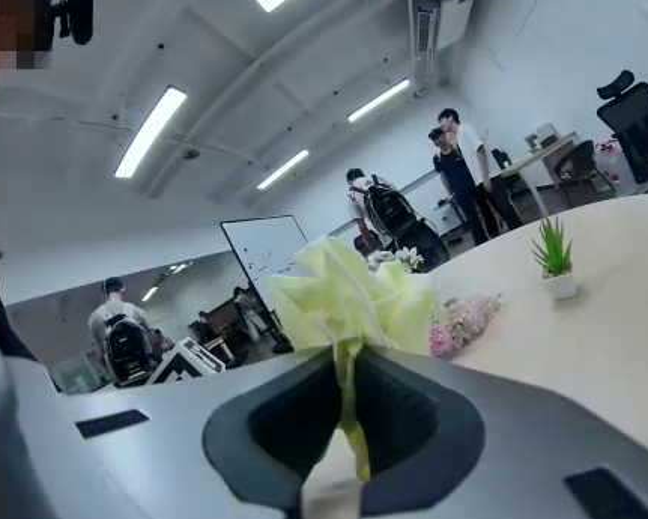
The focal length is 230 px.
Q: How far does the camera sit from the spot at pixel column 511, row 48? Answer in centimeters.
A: 165.8 cm from the camera.
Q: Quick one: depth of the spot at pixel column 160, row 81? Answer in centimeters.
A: Around 192.8 cm.
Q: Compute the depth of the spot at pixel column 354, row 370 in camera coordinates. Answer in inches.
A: About 4.1 in.
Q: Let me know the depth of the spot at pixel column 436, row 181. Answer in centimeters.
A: Looks like 427.8 cm.
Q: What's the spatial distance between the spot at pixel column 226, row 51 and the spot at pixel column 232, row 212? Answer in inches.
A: Somewhere around 148.0 in.
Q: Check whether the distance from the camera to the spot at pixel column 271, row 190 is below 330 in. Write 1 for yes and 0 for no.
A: 1
